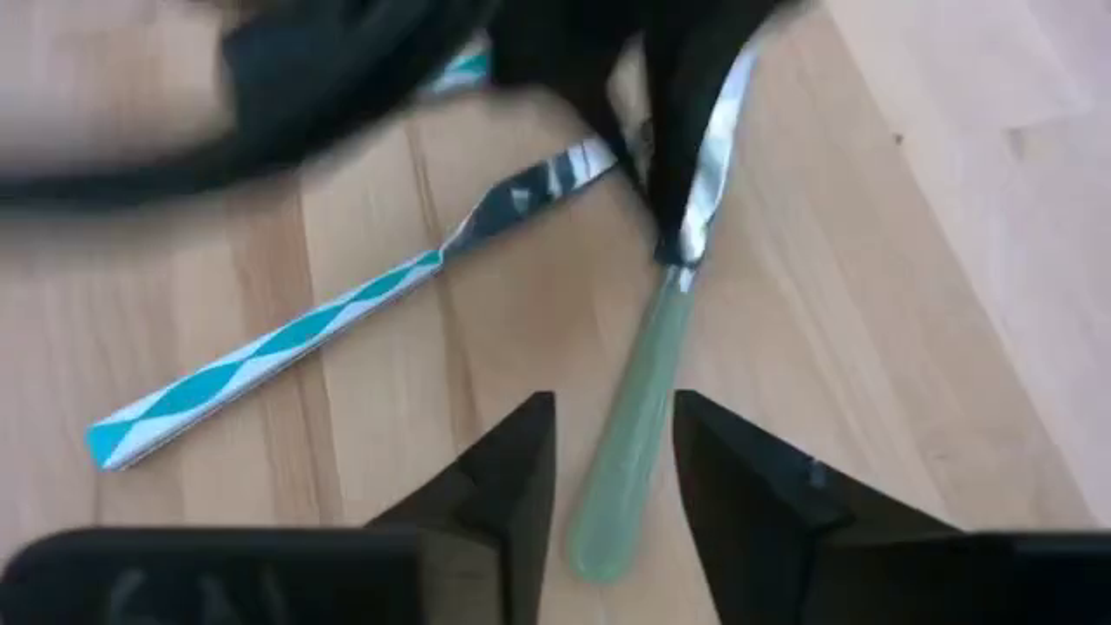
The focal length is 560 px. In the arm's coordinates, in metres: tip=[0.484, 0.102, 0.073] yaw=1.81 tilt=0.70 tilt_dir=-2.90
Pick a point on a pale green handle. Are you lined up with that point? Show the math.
Pale green handle: at (620, 455)
Going straight down, the gripper lands at: (594, 449)
Offset right in the picture ≈ 0.009 m
Offset up in the picture ≈ -0.001 m
Picture right, in the arm's axes = (cos(yaw), sin(yaw)) = (cos(1.81), sin(1.81)) = (-0.237, 0.972)
Picture up, in the arm's axes = (-sin(yaw), cos(yaw)) = (-0.972, -0.237)
Move = offset right × picture right + offset up × picture up = 0.009 × (-0.237, 0.972) + (-0.001) × (-0.972, -0.237) = (-0.001, 0.009) m
Goal = tip + move = (0.484, 0.102) + (-0.001, 0.009) = (0.483, 0.111) m
Length of the move = √((-0.001)² + 0.009²) = 0.009 m
Lined up (within 0.02 m)? 0.009 < 0.02, so yes
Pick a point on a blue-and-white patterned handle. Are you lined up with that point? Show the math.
Blue-and-white patterned handle: at (261, 375)
Going straight down, the gripper lands at: (594, 449)
Offset right in the picture ≈ -0.107 m
Offset up in the picture ≈ 0.022 m
Picture right, in the arm's axes = (cos(yaw), sin(yaw)) = (cos(1.81), sin(1.81)) = (-0.237, 0.972)
Picture up, in the arm's axes = (-sin(yaw), cos(yaw)) = (-0.972, -0.237)
Move = offset right × picture right + offset up × picture up = -0.107 × (-0.237, 0.972) + 0.022 × (-0.972, -0.237) = (0.004, -0.109) m
Goal = tip + move = (0.484, 0.102) + (0.004, -0.109) = (0.488, -0.007) m
Length of the move = √(0.004² + (-0.109)²) = 0.109 m
Lined up (within 0.02 m)? 0.109 ≥ 0.02, so no
